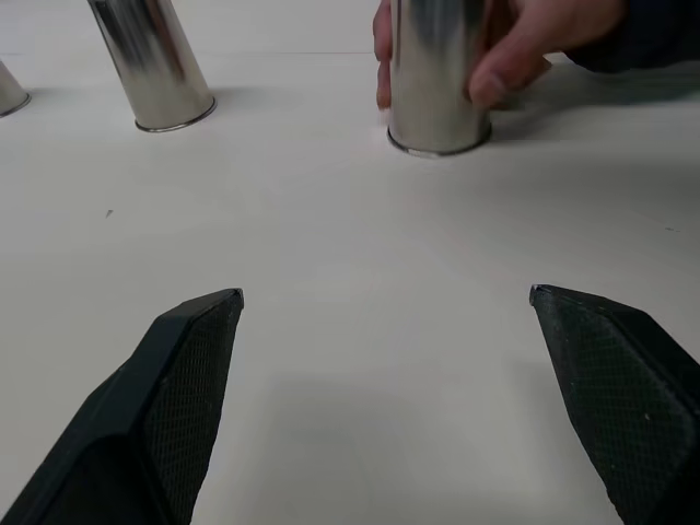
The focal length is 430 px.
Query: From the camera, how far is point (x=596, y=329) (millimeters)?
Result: Roughly 78 mm.
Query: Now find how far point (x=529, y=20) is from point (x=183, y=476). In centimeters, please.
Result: Straight line: 22.8 cm.
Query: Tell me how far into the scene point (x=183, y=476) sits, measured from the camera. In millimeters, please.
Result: Depth: 68 mm.
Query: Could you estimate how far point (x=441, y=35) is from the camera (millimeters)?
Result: Roughly 203 mm.
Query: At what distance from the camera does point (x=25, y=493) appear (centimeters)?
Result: The depth is 5.3 cm.
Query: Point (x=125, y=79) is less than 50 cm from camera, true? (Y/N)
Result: Y
